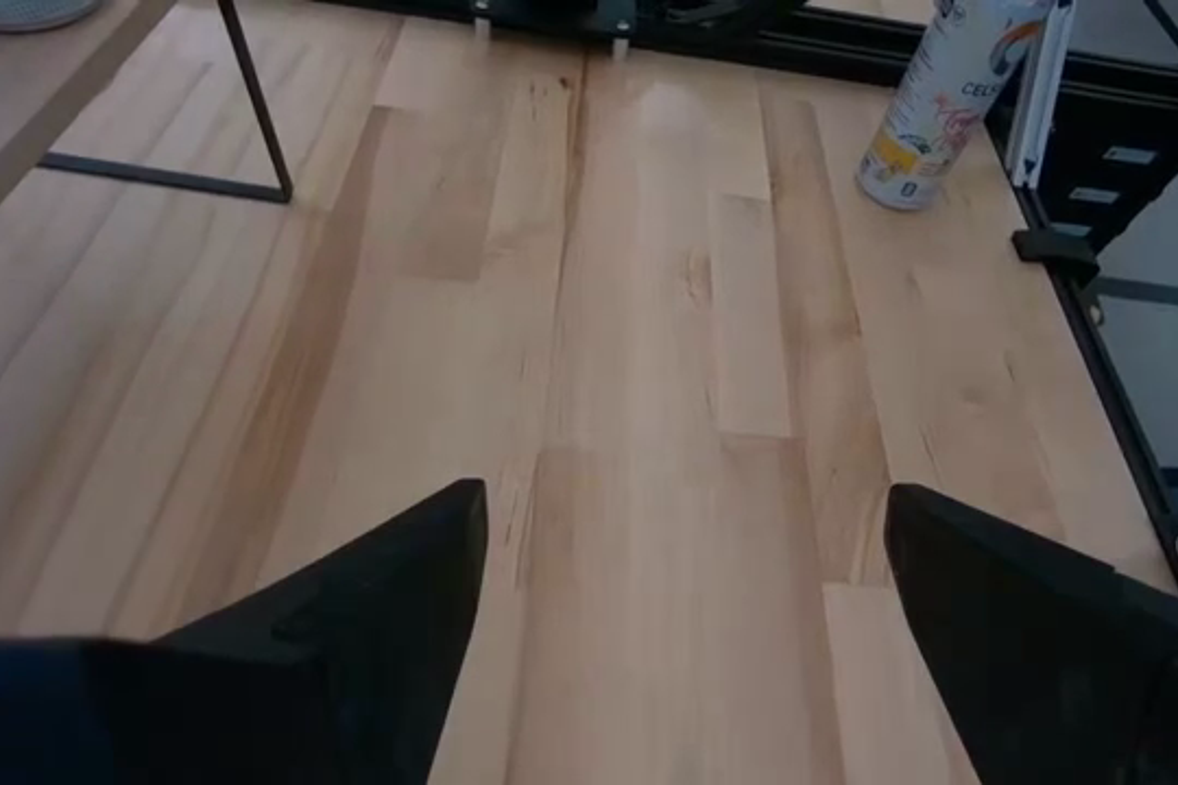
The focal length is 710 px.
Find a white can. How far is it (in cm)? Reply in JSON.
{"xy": [978, 35], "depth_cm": 39.4}
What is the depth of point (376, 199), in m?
0.43
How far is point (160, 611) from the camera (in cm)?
28.4
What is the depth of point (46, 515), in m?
0.30
